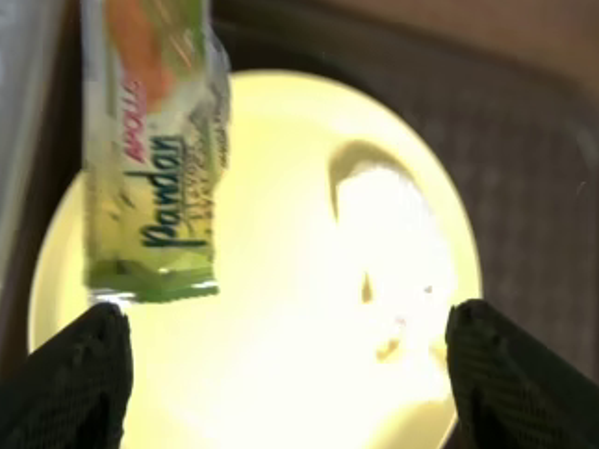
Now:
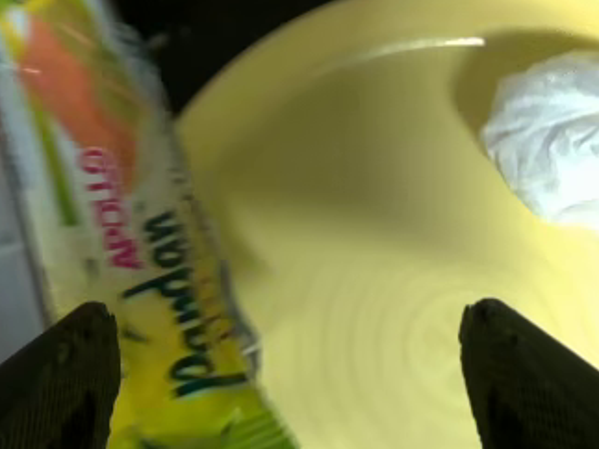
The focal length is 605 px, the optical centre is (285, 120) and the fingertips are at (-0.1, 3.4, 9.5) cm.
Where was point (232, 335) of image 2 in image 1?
[201, 218]
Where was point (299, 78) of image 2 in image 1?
[262, 105]
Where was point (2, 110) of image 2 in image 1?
[86, 22]
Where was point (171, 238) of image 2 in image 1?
[170, 152]
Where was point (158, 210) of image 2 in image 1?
[166, 133]
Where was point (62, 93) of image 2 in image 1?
[127, 34]
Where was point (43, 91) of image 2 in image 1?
[114, 26]
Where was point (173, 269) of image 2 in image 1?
[164, 171]
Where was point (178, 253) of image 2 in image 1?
[173, 163]
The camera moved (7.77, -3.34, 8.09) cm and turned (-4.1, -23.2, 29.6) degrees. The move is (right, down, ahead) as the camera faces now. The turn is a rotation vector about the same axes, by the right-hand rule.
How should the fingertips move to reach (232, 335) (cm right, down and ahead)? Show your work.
Same point in image 1: (201, 218)
Lens distortion: small
With the camera's turn undone = (201, 218) rotated by (4.1, 23.2, -29.6) degrees = (490, 144)
Shift in x = 490 - 232 = 258 px
Pixels from centre = 490 - 285 = 205 px
Depth = (focal length × move right - pixels from centre × move ahead) / shift = (605 × 7.77 - 205 × 8.09) / 258 = (4700.85 - 1658.45) / 258 = 3042.4 / 258 = 11.8 cm
Right of the camera = (x - centre x) × depth / focal length = (232 - 285) × 11.8 / 605 = -1.0 cm
Down from the camera = (y - centre y) × depth / focal length = (335 - 120) × 11.8 / 605 = 4.2 cm
Offset = (right, down, depth) - fingertips = (-1.0, 4.2, 11.8) - (-0.1, 3.4, 9.5) = (-0.9, 0.8, 2.3) cm
Is that point where the fingertips would close? no
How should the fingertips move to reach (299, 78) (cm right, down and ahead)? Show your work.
Same point in image 1: (262, 105)
Lens distortion: small
With the camera's turn undone = (262, 105) rotated by (4.1, 23.2, -29.6) degrees = (490, 9)
Shift in x = 490 - 299 = 191 px
Pixels from centre = 490 - 285 = 205 px
Depth = (focal length × move right - pixels from centre × move ahead) / shift = (605 × 7.77 - 205 × 8.09) / 191 = (4700.85 - 1658.45) / 191 = 3042.4 / 191 = 15.9 cm
Right of the camera = (x - centre x) × depth / focal length = (299 - 285) × 15.9 / 605 = 0.4 cm
Down from the camera = (y - centre y) × depth / focal length = (78 - 120) × 15.9 / 605 = -1.1 cm
Offset = (right, down, depth) - fingertips = (0.4, -1.1, 15.9) - (-0.1, 3.4, 9.5) = (0.5, -4.5, 6.4) cm
Is that point where the fingertips would close? no
